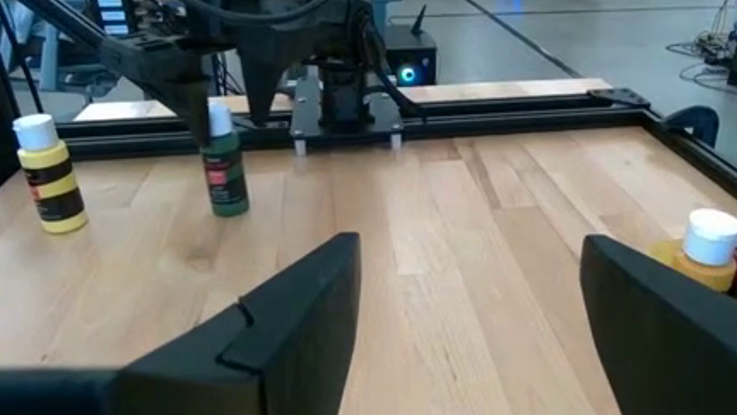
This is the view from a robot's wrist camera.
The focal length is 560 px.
[INFO] the spot at (283, 205) camera distance: 53 centimeters
[INFO] measured distance the spot at (695, 72) to the spot at (448, 284): 374 centimeters
[INFO] more remote of the spot at (695, 72) and the spot at (448, 284): The spot at (695, 72)
[INFO] camera depth of the spot at (151, 274): 45 centimeters
[INFO] measured depth of the spot at (558, 77): 330 centimeters
[INFO] closest between the spot at (366, 315) and the spot at (551, 69): The spot at (366, 315)
